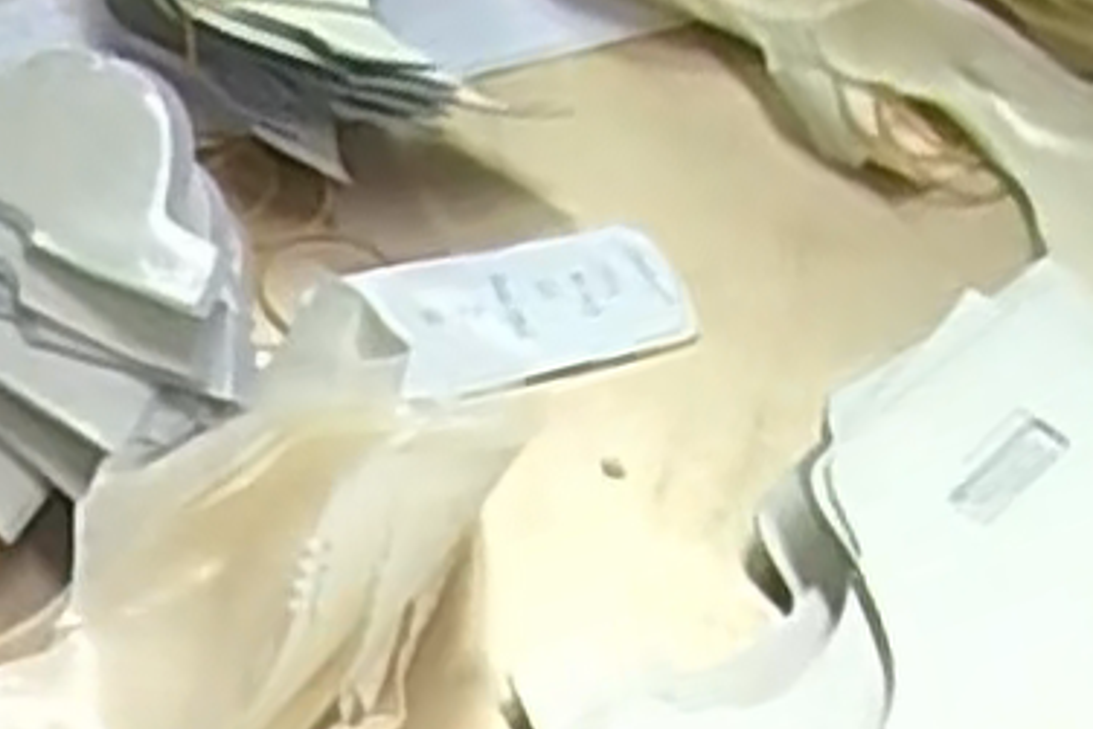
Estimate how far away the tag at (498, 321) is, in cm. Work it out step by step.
Opposite edges: (390, 333), (681, 281)
Actual span ≈ 8.1 cm
Span in the image = √((681 − 390)² + (333 − 281)²) = 296 px
Focal length ≈ 1950 px
Depth = focal length × actual span ÷ span in the image = 1950 × 8.1 ÷ 296 = 53.4 cm
